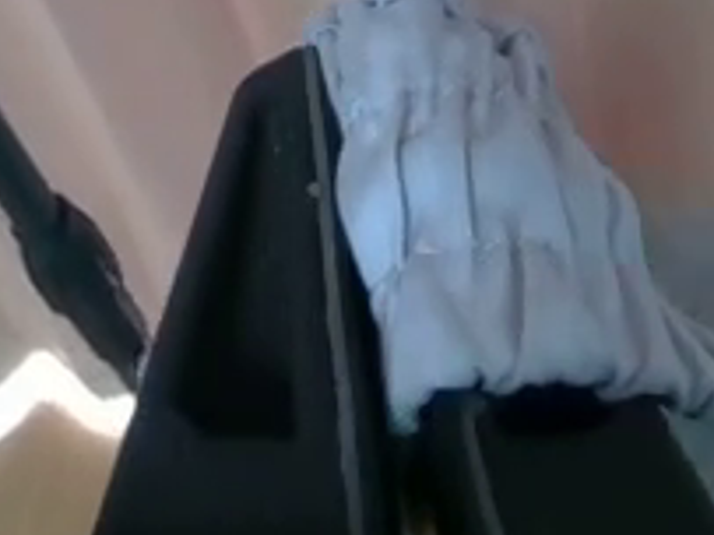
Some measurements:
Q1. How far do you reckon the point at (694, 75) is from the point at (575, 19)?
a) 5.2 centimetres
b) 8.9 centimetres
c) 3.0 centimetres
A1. b) 8.9 centimetres

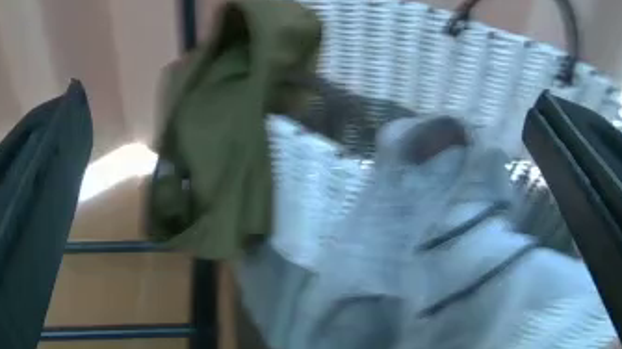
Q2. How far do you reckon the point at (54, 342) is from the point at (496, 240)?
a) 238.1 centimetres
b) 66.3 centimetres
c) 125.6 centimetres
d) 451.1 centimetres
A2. b) 66.3 centimetres

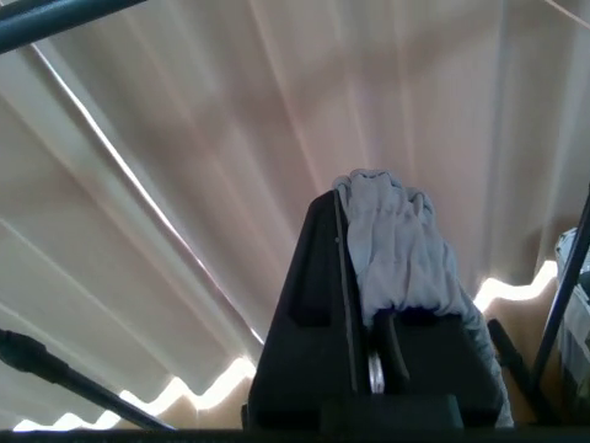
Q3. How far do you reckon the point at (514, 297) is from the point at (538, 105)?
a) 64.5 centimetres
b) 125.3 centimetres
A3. a) 64.5 centimetres

